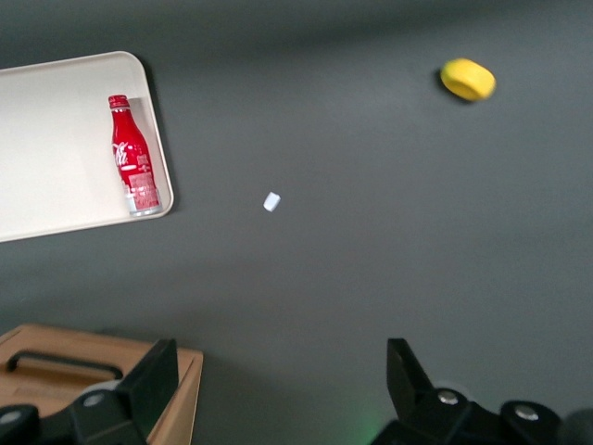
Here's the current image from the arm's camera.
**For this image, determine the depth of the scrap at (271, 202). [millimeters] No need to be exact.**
621

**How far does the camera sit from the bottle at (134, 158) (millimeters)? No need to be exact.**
561

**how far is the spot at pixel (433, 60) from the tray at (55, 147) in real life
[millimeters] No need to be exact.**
643

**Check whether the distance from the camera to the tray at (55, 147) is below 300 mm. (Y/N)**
N

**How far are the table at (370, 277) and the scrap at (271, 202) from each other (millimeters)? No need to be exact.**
226

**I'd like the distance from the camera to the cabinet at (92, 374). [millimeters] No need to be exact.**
550

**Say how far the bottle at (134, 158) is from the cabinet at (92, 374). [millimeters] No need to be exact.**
344

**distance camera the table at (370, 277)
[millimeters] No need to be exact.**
656

